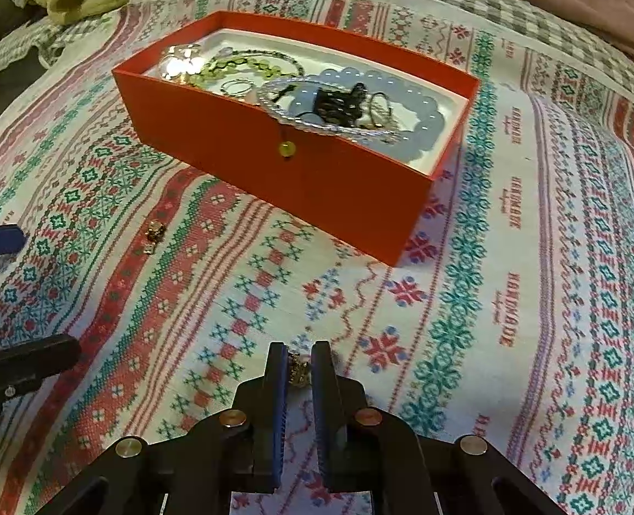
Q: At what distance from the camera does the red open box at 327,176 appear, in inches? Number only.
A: 4.9
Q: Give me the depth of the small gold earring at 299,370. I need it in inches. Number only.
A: 4.8
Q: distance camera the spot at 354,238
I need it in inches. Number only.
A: 5.7
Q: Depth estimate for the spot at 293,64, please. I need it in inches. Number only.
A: 6.7
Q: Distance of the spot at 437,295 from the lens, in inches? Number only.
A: 5.4
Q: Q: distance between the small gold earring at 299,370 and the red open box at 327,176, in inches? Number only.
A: 2.9
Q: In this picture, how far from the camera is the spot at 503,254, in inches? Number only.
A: 5.8
